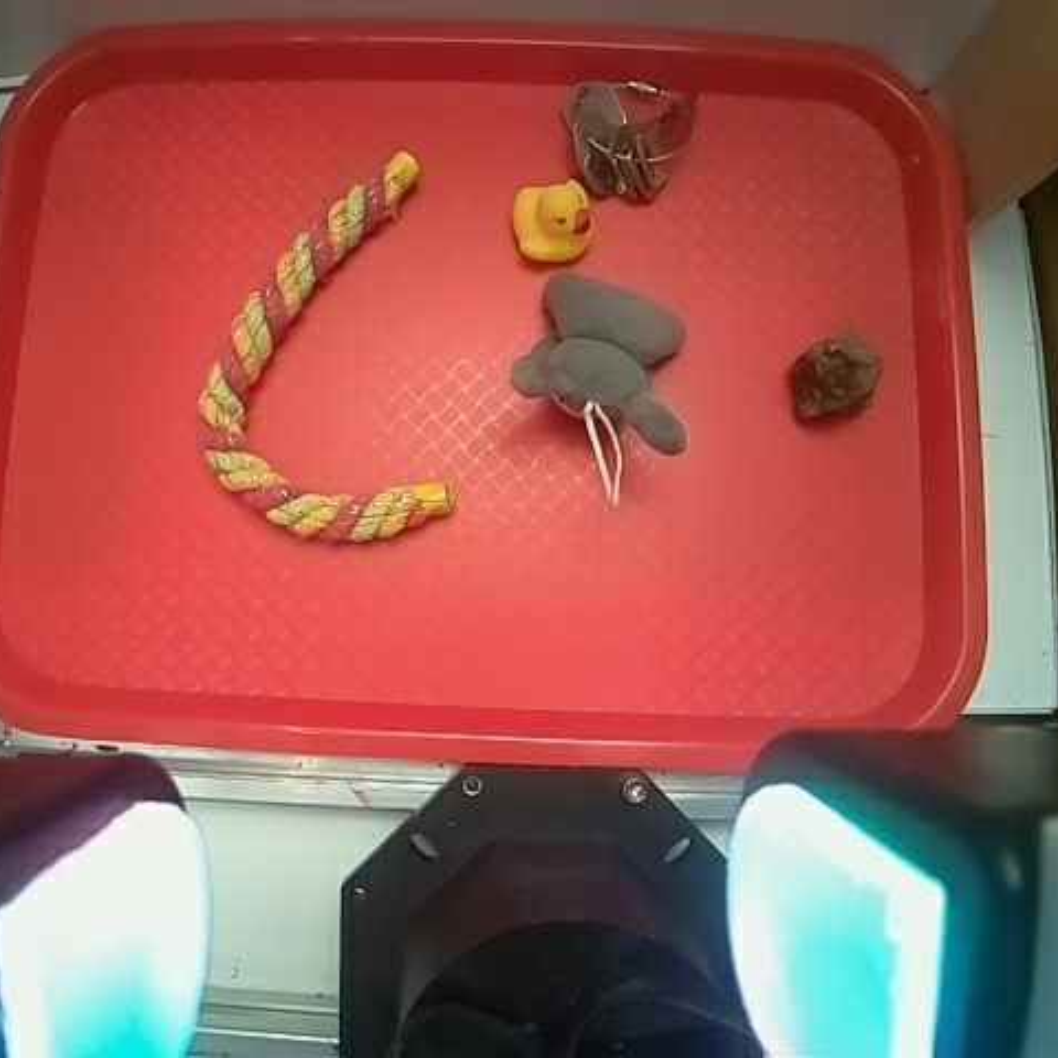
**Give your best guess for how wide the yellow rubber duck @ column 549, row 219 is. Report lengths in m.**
about 0.031 m

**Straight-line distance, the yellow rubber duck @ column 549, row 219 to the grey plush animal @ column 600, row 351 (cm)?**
about 6.6 cm

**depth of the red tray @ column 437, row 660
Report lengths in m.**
about 0.280 m

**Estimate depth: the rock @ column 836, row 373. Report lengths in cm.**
about 26.6 cm

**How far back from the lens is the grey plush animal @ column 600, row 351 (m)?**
about 0.257 m

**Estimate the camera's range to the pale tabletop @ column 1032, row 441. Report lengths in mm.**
about 291 mm

